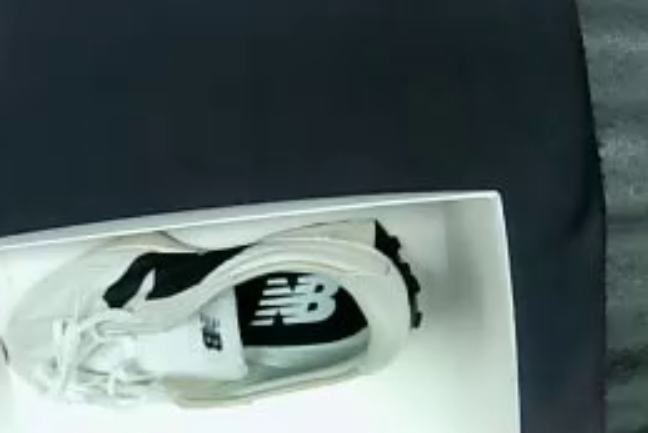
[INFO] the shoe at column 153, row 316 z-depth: 29.2 centimetres.
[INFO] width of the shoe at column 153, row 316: 8.8 centimetres.
